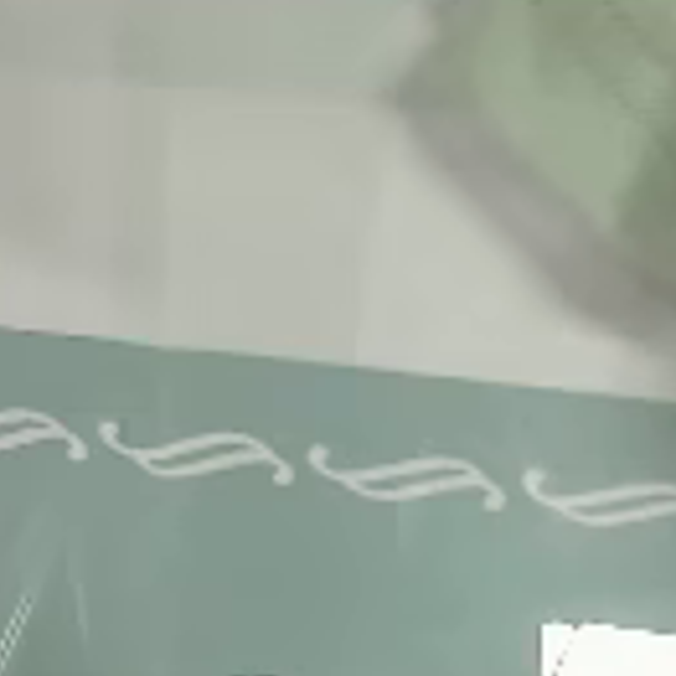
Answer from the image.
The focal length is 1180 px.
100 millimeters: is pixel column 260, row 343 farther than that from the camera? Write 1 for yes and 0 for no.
1
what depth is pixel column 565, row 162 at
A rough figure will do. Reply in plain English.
The camera is 185 millimeters from pixel column 565, row 162.
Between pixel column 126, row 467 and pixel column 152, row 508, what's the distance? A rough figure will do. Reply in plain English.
Around 9 millimeters.
